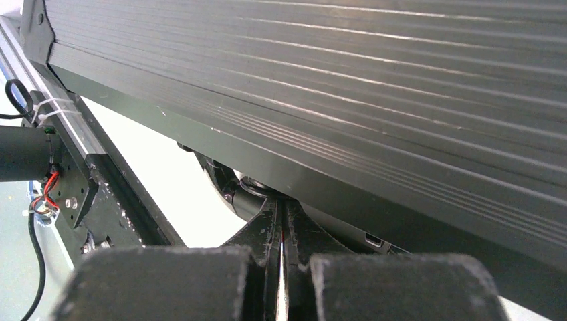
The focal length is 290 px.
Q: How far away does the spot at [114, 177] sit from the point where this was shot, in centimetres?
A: 31.5 centimeters
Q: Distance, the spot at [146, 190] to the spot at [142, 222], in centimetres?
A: 3.4 centimeters
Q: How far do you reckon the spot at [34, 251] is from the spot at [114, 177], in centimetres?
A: 20.2 centimeters
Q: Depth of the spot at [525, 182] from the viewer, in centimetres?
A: 8.7 centimeters
